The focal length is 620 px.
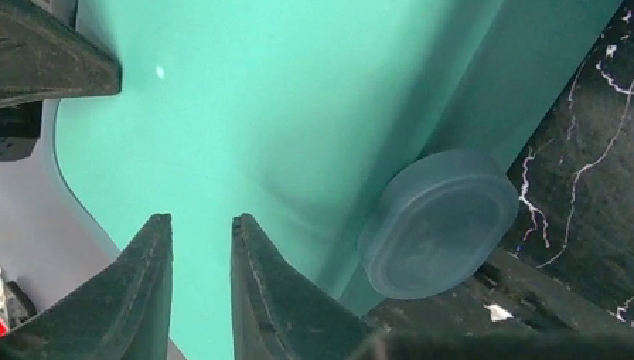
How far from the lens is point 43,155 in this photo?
2.068 feet

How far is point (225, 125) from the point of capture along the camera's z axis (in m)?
0.173

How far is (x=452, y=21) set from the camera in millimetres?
133

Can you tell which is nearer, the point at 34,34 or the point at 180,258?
the point at 34,34

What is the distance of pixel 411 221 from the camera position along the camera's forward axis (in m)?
0.160

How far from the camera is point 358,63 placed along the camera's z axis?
0.138 meters

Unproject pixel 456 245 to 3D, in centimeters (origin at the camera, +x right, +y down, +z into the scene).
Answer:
(3.6, 1.7, 17.4)

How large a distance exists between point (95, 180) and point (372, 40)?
14.6 centimetres

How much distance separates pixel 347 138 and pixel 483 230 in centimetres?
4.9

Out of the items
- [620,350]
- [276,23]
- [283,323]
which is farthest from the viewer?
[276,23]

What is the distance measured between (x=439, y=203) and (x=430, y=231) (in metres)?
0.010

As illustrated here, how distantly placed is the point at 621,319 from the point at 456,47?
0.196 m

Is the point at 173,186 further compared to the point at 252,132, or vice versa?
the point at 173,186

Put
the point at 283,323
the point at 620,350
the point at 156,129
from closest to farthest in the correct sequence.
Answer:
the point at 620,350 < the point at 283,323 < the point at 156,129

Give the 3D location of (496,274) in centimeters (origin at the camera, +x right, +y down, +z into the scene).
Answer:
(8.5, 4.5, 32.2)

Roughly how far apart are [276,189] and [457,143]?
0.052 m

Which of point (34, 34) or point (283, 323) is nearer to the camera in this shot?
point (283, 323)

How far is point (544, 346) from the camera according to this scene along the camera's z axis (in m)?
0.037

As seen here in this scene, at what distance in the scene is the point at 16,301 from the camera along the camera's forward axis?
0.829 meters

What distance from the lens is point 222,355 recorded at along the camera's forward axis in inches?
8.37

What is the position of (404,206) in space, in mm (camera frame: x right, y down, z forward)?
(21, 6, 158)

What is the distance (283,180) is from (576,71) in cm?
15.5

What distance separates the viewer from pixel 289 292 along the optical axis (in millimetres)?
95
